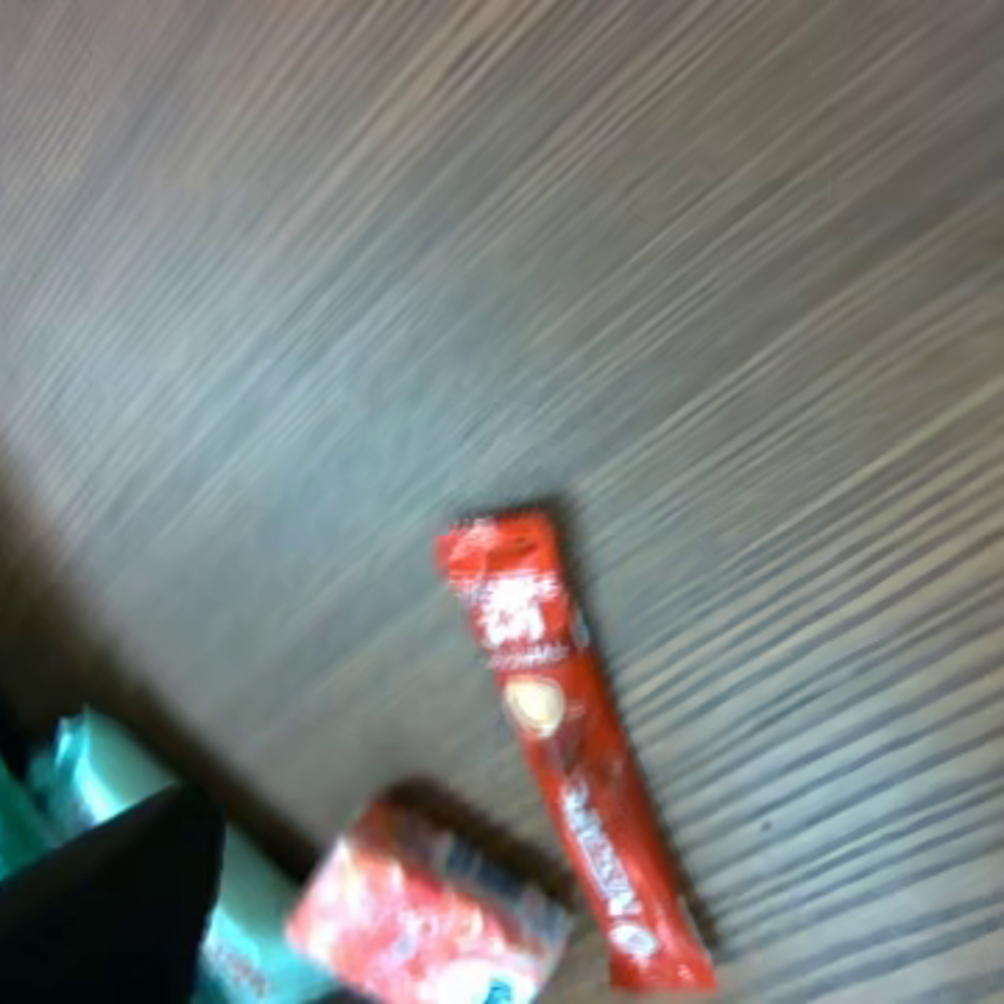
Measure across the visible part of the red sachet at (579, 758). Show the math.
Real size ≈ 2.5 cm
Edges: (537, 774), (626, 742)
Size in the image = √((626 - 537)² + (774 - 742)²) = 95 px
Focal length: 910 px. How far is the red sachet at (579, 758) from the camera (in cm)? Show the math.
Depth = focal length · real size / size in the image = 910 · 2.5 / 95 = 23.9 cm
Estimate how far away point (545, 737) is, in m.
0.24
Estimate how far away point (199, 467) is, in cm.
25.5
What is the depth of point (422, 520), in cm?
24.2
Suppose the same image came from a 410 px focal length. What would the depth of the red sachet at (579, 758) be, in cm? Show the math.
Depth = focal length · real size / size in the image = 410 · 2.5 / 95 = 10.8 cm
